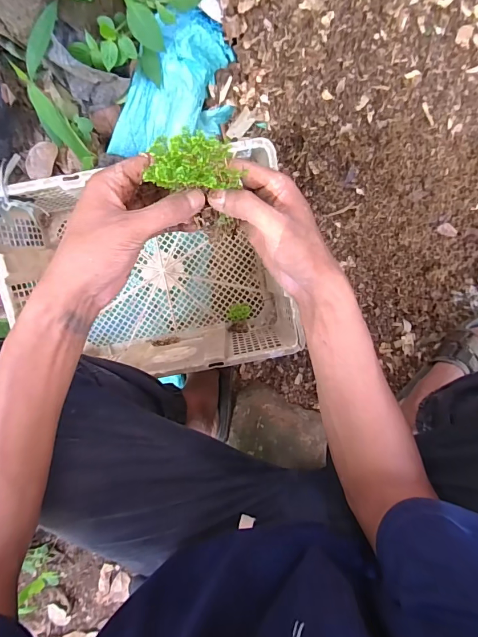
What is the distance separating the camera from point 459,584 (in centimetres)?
27.2

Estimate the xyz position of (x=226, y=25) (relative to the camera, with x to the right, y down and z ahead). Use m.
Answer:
(-0.023, -0.522, 0.667)

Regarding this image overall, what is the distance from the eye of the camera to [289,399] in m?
0.78

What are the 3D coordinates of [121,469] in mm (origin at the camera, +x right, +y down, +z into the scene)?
(-130, 167, 416)

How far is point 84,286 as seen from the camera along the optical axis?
0.939 feet

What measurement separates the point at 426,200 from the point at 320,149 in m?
0.20

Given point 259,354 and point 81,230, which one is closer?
point 81,230

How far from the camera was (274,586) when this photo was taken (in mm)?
319

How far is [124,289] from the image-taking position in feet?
2.52

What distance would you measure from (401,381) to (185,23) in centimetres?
76.3

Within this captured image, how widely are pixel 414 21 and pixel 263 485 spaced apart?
0.67 meters

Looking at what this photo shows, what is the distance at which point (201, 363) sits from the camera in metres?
0.65

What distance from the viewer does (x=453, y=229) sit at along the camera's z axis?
0.68 metres

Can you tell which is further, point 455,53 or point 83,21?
point 83,21

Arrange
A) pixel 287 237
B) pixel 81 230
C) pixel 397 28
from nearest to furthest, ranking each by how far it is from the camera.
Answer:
pixel 81 230
pixel 287 237
pixel 397 28

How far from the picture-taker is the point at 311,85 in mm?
618

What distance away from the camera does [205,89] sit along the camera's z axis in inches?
27.23

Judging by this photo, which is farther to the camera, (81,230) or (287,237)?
(287,237)

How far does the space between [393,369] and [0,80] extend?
0.92 metres

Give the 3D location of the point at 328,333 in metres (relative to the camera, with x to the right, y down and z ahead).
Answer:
(0.087, 0.014, 0.365)

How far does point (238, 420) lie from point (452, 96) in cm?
66.1

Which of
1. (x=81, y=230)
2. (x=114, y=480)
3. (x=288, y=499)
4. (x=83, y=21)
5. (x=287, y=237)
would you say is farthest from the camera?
(x=83, y=21)

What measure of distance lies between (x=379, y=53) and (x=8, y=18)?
57.1 centimetres
